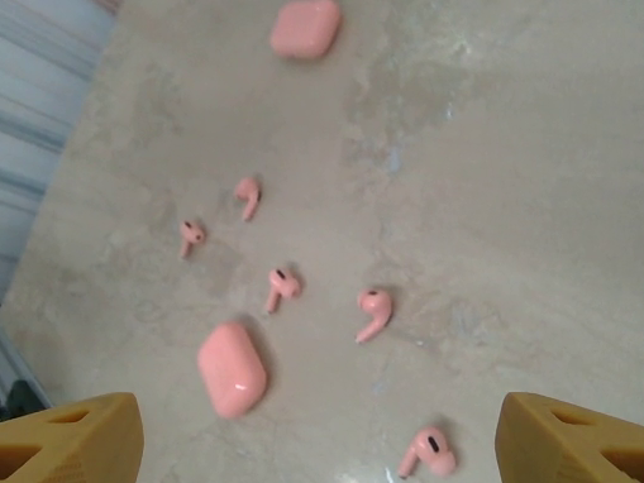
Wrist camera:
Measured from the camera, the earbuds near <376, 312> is 10.7 in away.
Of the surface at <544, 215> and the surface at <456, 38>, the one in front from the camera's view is the surface at <544, 215>.
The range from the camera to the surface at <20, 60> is 26.1 in.
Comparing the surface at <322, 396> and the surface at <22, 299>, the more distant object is the surface at <22, 299>.
